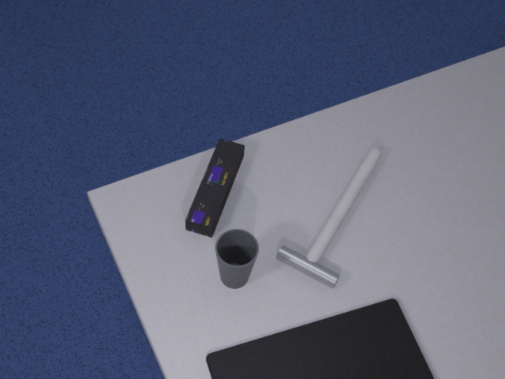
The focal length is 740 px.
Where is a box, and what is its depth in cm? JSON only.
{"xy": [215, 188], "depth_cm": 131.2}
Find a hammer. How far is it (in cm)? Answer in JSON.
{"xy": [331, 228], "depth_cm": 129.6}
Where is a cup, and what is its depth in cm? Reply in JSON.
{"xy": [237, 254], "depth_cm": 125.0}
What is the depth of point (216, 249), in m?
1.176
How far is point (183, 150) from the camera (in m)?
2.522
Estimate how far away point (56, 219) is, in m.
2.346
